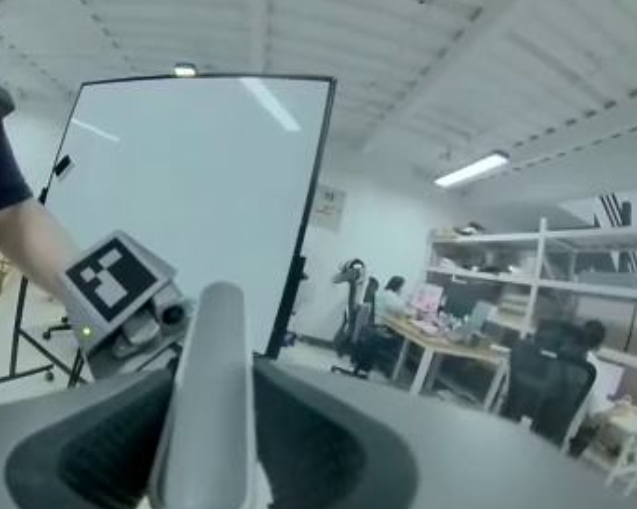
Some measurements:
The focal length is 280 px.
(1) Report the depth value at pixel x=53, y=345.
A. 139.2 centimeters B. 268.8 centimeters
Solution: A
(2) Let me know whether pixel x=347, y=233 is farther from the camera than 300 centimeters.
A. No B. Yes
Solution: B
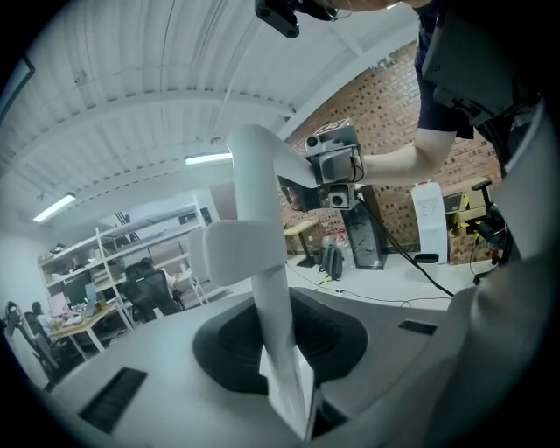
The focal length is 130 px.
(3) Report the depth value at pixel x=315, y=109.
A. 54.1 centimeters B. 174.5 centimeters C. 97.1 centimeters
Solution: B
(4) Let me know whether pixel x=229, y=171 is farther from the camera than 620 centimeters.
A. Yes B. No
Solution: B
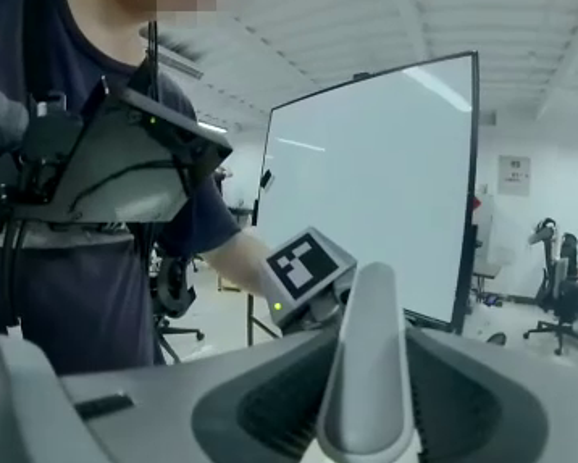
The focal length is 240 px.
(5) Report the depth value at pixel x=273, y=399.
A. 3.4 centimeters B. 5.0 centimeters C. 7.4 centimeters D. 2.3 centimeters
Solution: C
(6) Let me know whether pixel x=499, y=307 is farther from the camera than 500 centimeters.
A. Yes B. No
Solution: B
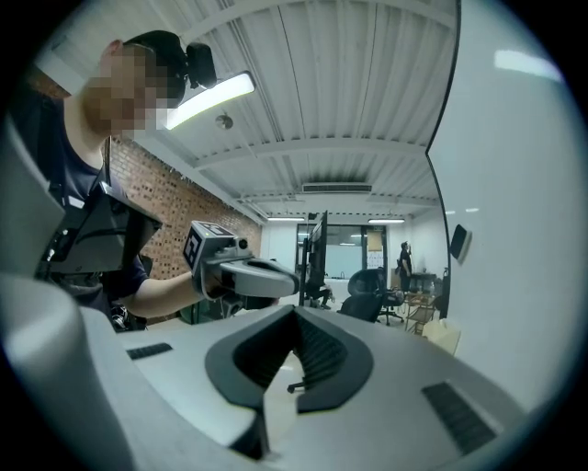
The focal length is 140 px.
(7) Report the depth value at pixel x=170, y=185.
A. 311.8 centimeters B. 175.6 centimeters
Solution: B
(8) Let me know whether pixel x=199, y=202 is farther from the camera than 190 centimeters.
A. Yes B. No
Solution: A
